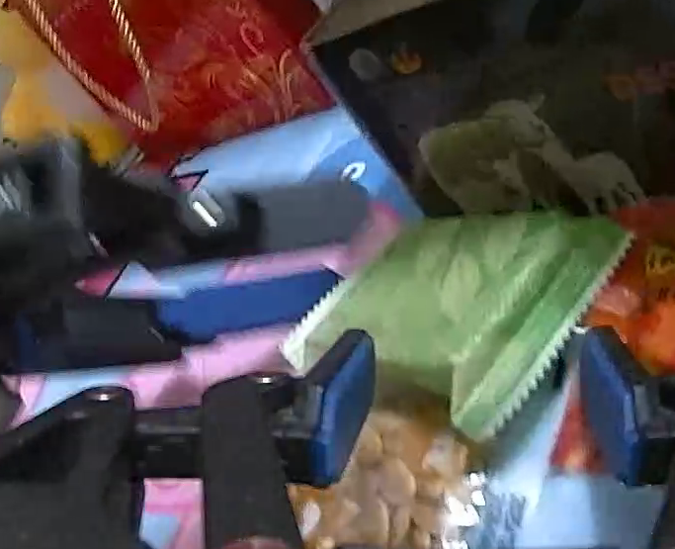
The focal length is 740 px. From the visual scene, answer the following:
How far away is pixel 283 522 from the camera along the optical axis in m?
0.068

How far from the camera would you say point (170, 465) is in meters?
0.097

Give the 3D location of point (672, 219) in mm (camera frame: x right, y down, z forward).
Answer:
(82, -13, 169)

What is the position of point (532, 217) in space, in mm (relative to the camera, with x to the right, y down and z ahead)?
(51, -15, 190)

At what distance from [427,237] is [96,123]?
435 mm

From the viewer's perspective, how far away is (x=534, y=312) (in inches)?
6.43

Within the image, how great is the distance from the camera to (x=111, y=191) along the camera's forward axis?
0.457ft

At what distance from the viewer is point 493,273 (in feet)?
0.570

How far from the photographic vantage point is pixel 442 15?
16.2 cm

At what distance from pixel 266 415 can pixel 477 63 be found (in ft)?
0.358

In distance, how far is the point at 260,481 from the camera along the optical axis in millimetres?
78

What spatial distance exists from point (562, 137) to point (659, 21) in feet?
0.143

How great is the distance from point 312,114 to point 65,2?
182 millimetres

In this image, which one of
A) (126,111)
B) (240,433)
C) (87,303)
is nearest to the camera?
(240,433)

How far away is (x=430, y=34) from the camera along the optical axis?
6.62 inches

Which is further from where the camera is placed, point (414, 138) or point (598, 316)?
point (414, 138)

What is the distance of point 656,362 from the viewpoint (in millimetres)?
147

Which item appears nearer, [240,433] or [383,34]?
[240,433]

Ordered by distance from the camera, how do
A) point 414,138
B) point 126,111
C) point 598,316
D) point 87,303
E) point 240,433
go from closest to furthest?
point 240,433 → point 598,316 → point 414,138 → point 87,303 → point 126,111

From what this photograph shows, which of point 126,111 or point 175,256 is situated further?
point 126,111

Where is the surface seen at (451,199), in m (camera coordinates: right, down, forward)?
(0.033, -0.022, 0.213)

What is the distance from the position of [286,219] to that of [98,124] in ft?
1.472

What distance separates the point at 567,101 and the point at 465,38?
0.028 metres
